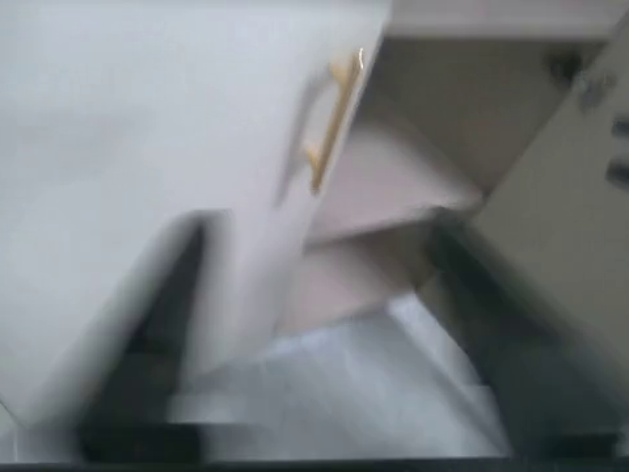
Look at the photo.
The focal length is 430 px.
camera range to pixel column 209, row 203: 17.8 inches.
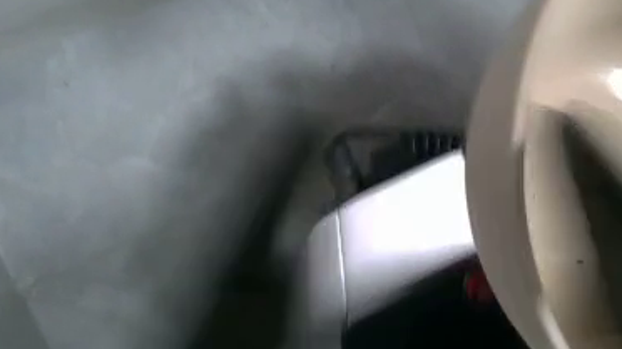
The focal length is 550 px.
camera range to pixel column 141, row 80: 26.3 inches.
